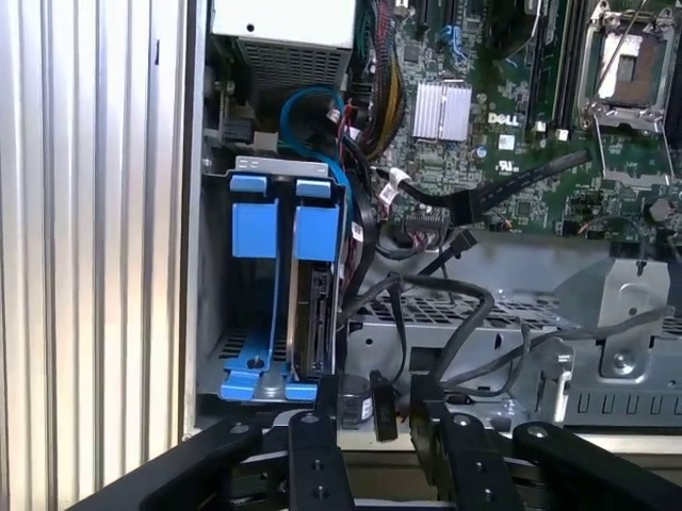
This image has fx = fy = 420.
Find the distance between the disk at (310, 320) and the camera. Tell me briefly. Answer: 217 millimetres, roughly.
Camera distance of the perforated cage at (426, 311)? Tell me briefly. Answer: Somewhere near 319 millimetres.
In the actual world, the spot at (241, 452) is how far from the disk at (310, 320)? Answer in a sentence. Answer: It's about 118 millimetres.
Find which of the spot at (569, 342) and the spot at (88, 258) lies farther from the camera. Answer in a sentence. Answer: The spot at (88, 258) sits farther back.
